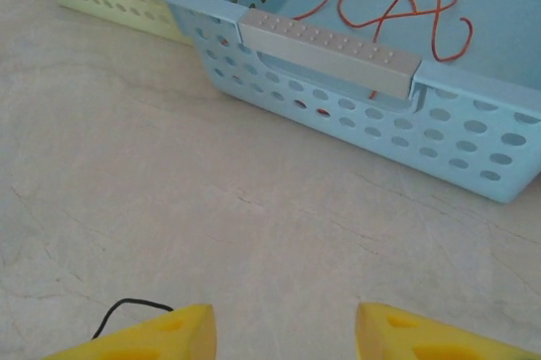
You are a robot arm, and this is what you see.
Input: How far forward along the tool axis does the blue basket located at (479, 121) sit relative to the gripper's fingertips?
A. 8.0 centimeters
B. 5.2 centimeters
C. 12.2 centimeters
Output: A. 8.0 centimeters
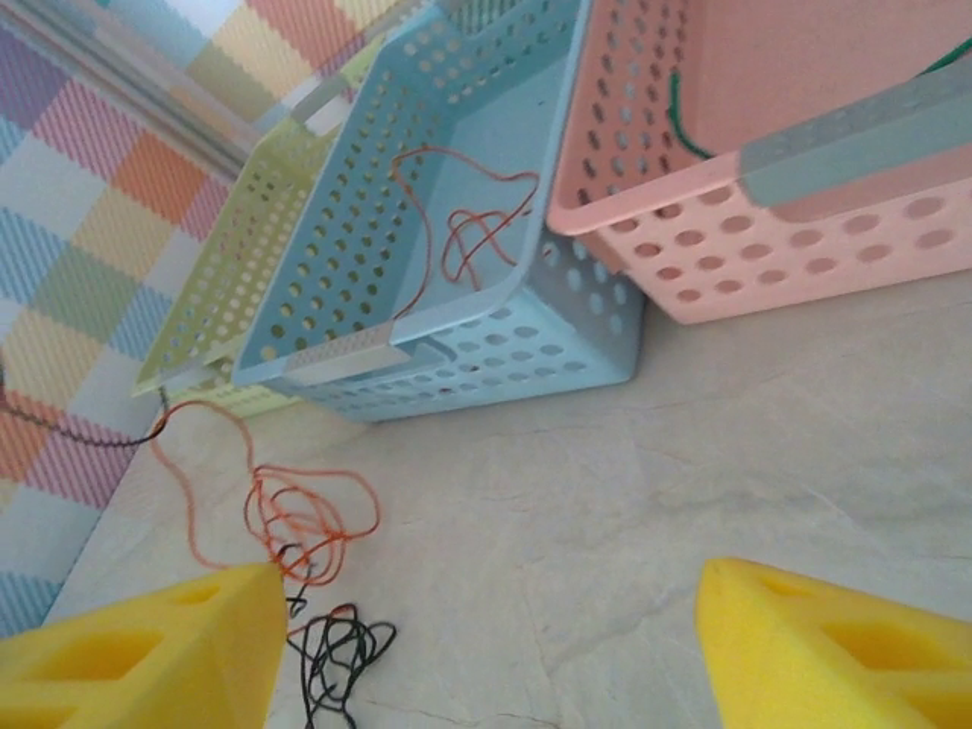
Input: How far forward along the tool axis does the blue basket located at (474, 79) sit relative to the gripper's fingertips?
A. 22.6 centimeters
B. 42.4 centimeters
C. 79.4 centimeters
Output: B. 42.4 centimeters
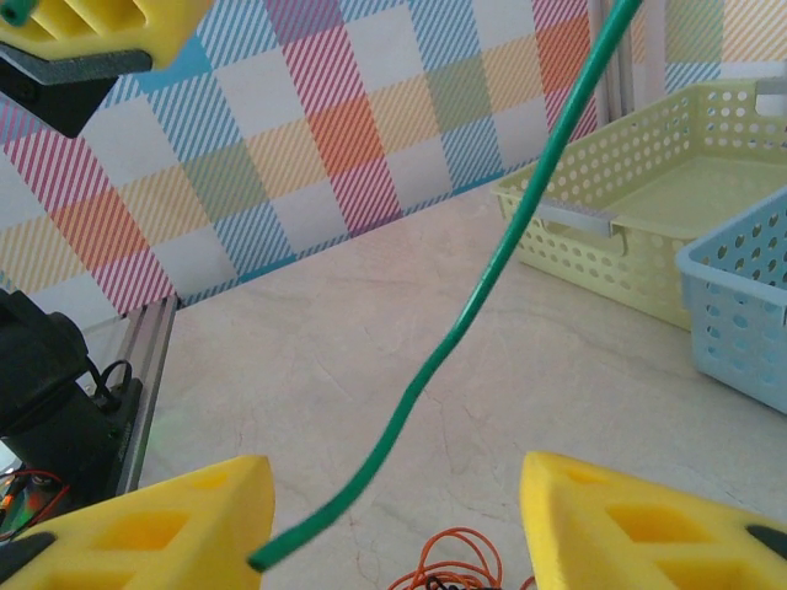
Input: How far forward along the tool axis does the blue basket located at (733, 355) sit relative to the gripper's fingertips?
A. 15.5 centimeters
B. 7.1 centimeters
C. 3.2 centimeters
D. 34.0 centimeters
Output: A. 15.5 centimeters
